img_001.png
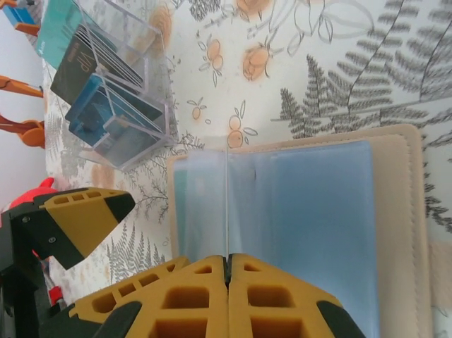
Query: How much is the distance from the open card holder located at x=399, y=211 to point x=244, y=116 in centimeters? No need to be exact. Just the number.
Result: 9
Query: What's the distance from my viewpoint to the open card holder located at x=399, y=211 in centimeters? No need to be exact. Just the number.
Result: 10
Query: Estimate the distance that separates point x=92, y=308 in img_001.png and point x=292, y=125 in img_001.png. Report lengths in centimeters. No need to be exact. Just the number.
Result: 13
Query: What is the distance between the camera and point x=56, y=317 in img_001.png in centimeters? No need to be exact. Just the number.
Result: 12
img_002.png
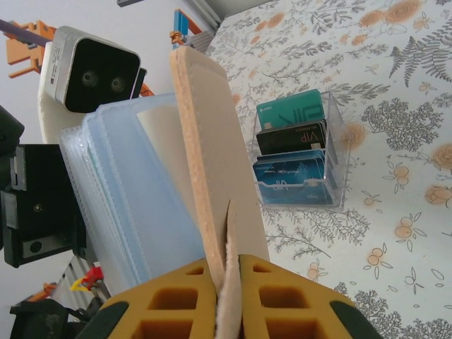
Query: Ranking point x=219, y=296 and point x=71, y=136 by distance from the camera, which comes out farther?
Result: point x=71, y=136
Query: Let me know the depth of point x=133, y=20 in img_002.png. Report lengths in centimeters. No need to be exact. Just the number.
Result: 70
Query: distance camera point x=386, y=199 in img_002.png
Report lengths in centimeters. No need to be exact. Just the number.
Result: 27
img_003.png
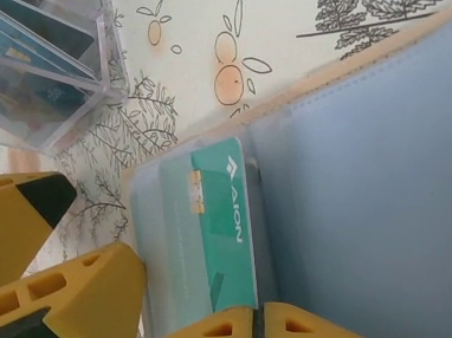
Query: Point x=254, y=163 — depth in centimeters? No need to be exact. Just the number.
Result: 11
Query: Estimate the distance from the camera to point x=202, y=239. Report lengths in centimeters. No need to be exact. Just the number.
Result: 12
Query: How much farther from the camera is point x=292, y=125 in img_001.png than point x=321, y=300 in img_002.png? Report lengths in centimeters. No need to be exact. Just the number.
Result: 7
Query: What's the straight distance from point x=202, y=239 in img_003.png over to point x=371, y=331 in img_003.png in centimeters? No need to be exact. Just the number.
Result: 5
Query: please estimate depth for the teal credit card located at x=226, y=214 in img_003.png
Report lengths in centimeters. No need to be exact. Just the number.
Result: 11
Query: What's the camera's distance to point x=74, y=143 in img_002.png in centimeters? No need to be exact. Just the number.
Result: 11
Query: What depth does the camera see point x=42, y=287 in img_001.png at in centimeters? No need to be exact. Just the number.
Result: 18
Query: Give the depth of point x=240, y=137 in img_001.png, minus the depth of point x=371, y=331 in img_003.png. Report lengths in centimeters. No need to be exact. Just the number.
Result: 7
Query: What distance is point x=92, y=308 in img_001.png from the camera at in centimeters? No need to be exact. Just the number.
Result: 13
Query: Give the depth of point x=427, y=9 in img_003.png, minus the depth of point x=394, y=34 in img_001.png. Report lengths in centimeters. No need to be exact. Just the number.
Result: -2
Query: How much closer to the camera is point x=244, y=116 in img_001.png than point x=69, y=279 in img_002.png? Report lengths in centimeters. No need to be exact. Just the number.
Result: 50
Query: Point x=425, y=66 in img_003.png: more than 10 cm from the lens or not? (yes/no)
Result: no
